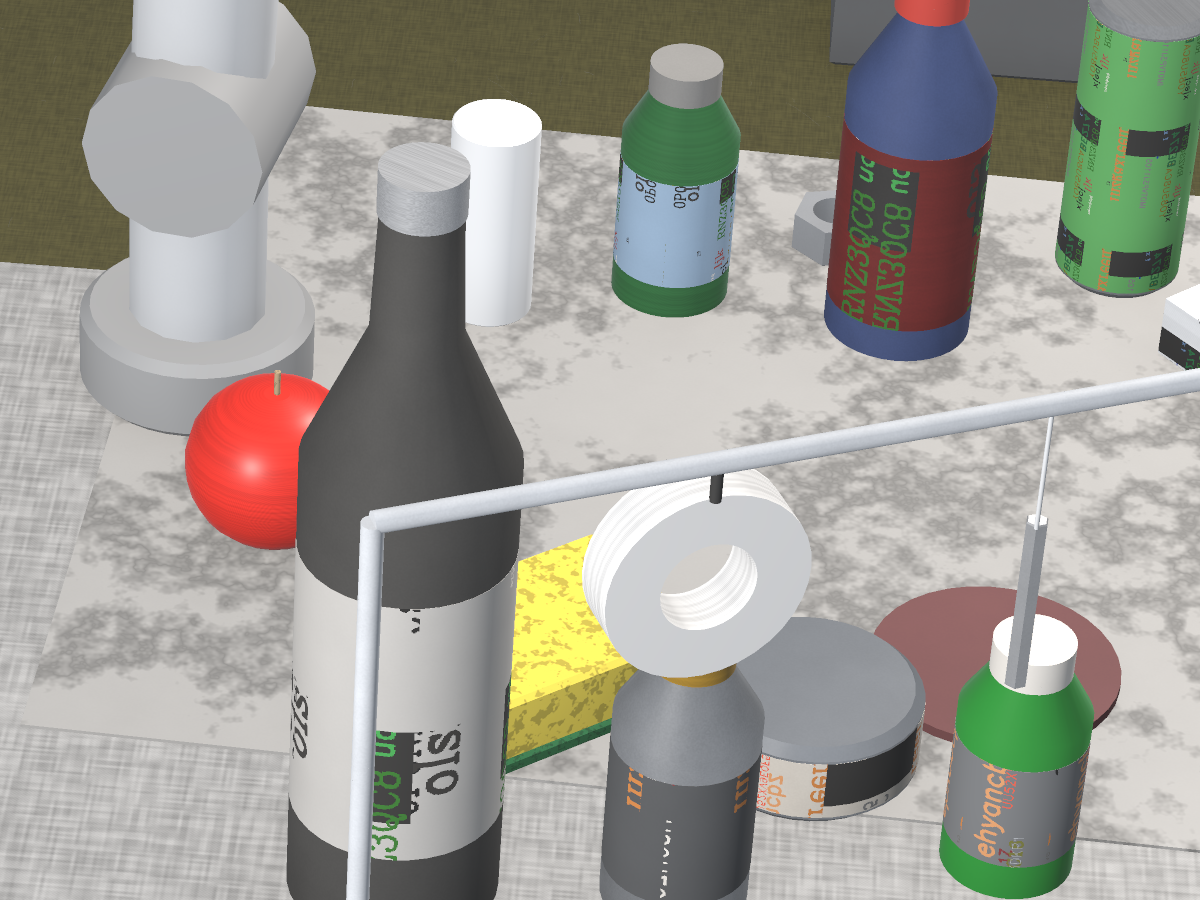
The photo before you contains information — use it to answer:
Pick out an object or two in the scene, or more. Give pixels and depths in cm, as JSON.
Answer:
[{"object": "bottle", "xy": [676, 188], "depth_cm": 204.4}]

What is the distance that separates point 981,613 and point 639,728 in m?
0.24

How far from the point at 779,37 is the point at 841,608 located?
1596 millimetres

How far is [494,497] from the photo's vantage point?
57.39 inches

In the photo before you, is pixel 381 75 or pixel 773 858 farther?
pixel 381 75

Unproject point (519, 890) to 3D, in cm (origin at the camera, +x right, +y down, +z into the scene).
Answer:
(-2.9, 15.8, 178.1)

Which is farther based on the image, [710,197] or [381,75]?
[381,75]

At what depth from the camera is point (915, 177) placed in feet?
6.60

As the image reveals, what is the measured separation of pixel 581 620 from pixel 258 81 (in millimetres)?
252

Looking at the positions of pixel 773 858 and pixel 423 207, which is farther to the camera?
pixel 773 858

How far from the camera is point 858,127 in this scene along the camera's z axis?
201.6 cm

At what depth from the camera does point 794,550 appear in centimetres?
151.5

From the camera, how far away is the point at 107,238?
322.7 cm

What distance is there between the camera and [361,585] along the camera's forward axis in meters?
1.46

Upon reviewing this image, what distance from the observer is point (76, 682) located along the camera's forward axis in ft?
6.10

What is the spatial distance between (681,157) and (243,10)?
0.22 metres

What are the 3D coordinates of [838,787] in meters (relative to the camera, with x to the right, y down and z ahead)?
(0.087, 0.122, 1.807)

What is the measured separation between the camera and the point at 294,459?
6.214 ft
